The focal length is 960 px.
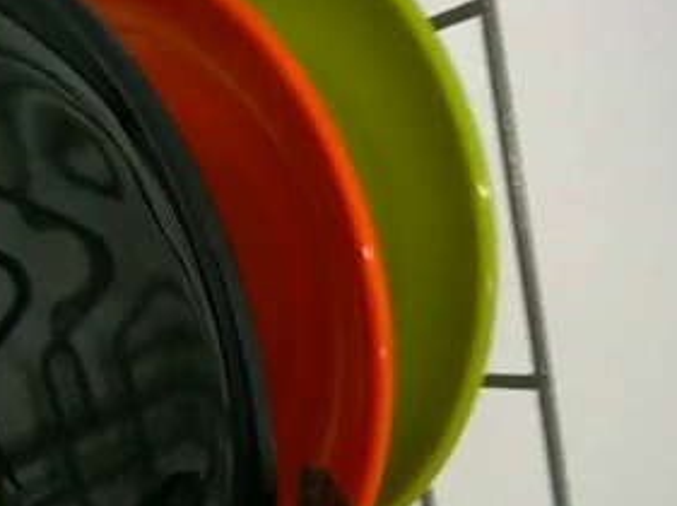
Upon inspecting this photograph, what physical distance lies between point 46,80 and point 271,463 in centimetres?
7.2

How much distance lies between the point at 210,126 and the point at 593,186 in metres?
0.277

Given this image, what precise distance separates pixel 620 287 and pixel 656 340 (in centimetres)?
3.5

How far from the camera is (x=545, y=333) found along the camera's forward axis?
393 millimetres

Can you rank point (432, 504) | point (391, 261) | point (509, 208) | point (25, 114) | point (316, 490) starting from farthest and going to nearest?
point (509, 208) → point (432, 504) → point (391, 261) → point (25, 114) → point (316, 490)

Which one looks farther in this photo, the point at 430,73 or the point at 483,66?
the point at 483,66

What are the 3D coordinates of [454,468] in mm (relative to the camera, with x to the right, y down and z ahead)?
(44, 82, 359)

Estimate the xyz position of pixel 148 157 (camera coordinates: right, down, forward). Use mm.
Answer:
(-28, -14, 139)

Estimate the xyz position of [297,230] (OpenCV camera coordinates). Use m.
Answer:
(-0.007, -0.004, 0.166)

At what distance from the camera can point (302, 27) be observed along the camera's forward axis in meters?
0.191

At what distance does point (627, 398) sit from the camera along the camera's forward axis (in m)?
0.425

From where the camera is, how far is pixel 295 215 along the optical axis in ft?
0.544

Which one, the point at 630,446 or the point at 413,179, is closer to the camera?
the point at 413,179

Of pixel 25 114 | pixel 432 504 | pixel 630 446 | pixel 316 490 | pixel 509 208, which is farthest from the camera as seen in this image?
pixel 630 446

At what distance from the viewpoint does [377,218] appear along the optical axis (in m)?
0.184

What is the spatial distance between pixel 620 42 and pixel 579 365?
143 mm

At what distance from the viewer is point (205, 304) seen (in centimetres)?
13.8

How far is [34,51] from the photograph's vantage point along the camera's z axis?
0.155 metres

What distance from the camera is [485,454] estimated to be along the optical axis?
0.370 meters

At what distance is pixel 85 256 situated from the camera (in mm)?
162

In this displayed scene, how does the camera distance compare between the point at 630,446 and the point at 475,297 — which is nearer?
the point at 475,297

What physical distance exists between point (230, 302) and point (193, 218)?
0.50 inches
